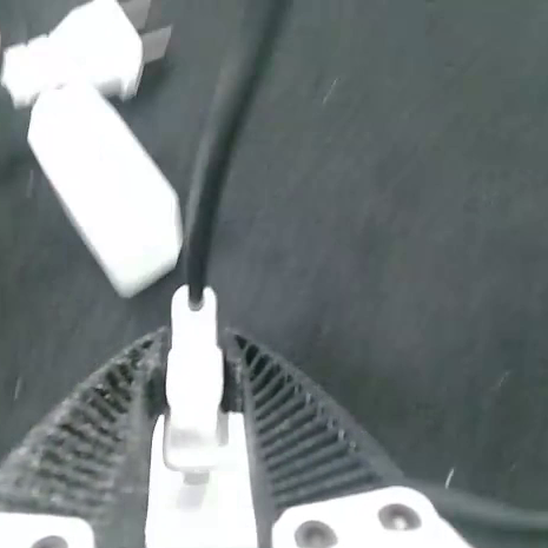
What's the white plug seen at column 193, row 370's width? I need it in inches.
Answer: 0.5 inches
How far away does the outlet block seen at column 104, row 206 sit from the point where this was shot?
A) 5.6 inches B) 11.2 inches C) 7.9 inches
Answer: A) 5.6 inches
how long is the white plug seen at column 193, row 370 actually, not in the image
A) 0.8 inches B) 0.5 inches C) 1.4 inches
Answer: C) 1.4 inches
